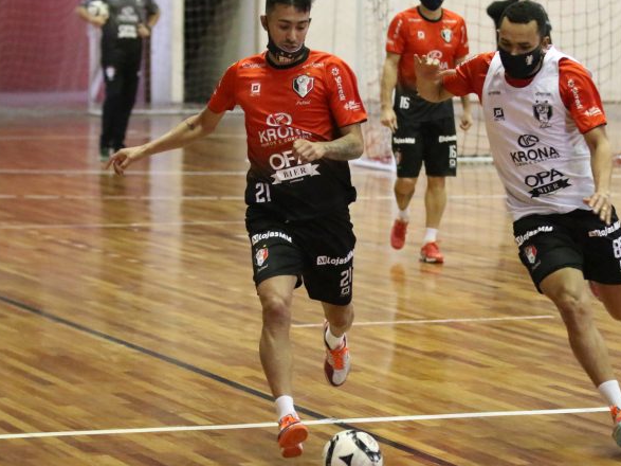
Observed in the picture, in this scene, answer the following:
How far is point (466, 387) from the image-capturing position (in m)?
6.87

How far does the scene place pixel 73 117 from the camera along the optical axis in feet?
83.7

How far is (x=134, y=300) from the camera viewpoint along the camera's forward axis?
29.8ft

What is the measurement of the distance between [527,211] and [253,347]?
7.10ft

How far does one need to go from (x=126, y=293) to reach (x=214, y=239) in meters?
2.48

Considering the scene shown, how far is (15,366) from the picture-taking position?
727cm

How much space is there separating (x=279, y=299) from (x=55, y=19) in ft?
85.9

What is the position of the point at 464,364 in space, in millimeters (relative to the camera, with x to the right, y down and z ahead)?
(793, 676, 7355)

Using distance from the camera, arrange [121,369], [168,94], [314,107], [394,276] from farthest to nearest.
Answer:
1. [168,94]
2. [394,276]
3. [121,369]
4. [314,107]

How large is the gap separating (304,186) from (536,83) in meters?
1.09

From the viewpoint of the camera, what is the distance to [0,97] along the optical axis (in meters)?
29.8

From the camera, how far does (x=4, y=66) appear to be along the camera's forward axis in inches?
1232

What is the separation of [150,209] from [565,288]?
813 cm

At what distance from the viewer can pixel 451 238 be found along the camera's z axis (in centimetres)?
1191

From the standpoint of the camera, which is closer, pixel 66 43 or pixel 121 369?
pixel 121 369

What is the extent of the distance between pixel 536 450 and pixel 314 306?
3423mm

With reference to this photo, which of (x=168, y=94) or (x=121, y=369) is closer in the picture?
(x=121, y=369)

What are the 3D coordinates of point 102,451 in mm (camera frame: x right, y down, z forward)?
(-826, 866, 5720)

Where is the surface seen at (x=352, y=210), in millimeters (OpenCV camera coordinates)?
(400, -215, 13548)

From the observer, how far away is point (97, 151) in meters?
19.1

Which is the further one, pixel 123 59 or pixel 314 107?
pixel 123 59

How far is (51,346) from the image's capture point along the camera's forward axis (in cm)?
773

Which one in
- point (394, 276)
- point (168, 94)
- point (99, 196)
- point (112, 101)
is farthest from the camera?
point (168, 94)
